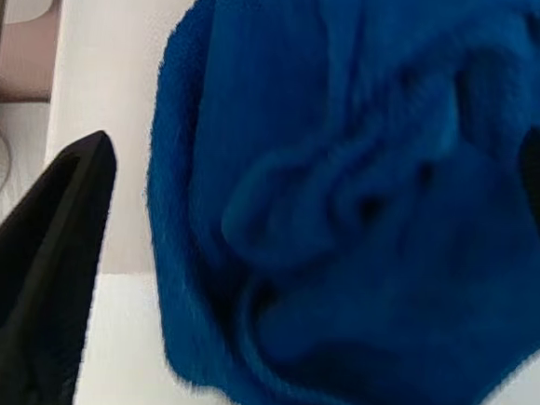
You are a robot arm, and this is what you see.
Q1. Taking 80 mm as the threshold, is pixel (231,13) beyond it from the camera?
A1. Yes

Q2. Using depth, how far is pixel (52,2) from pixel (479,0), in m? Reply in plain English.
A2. The distance separating pixel (52,2) and pixel (479,0) is roughly 0.408 m.

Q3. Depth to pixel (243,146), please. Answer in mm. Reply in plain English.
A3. The estimated depth of pixel (243,146) from the camera is 157 mm.

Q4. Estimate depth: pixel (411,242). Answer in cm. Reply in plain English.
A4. From the lens, pixel (411,242) is about 13.9 cm away.

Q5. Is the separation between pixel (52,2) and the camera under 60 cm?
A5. Yes

